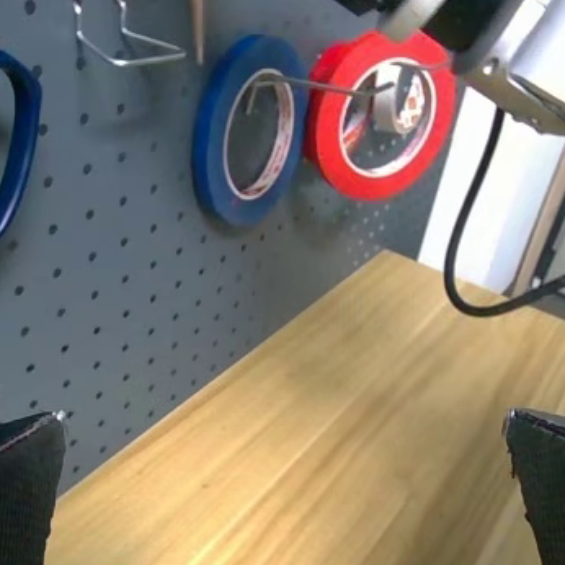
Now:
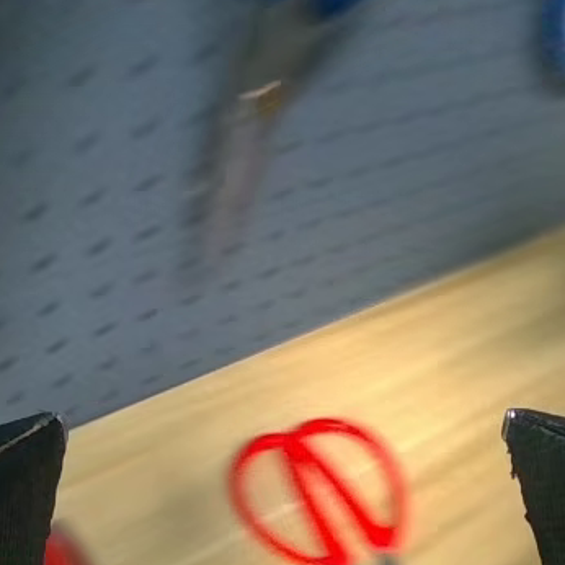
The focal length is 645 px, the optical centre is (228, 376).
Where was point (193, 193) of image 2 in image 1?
out of view
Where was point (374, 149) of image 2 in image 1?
[73, 326]
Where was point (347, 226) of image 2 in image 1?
[70, 393]
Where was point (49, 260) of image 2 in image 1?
out of view
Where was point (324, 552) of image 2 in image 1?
out of view
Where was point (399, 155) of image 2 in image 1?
[100, 323]
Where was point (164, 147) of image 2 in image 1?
out of view
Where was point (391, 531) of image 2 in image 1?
out of view
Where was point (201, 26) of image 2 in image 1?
out of view
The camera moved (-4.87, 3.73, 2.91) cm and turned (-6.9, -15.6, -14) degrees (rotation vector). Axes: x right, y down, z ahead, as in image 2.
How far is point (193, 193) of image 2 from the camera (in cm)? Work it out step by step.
Same point in image 1: out of view, so can't triangulate
Estimated depth ~ 28.0 cm
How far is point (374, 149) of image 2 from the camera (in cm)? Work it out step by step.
Same point in image 1: (73, 326)
Lens distortion: small
Without the rotation = (73, 326) rotated by (6.9, 15.6, 14) degrees = (275, 234)
Shift in x = 275 - 374 = -99 px
Pixels from centre = 275 - 228 = 47 px
Depth = (focal length * move right - pixels from centre * move ahead) / shift = (645 * (-4.87) - 47 * 2.91) / (-99) = (-3141.15 - 136.77) / (-99) = -3277.92 / (-99) = 33.1 cm
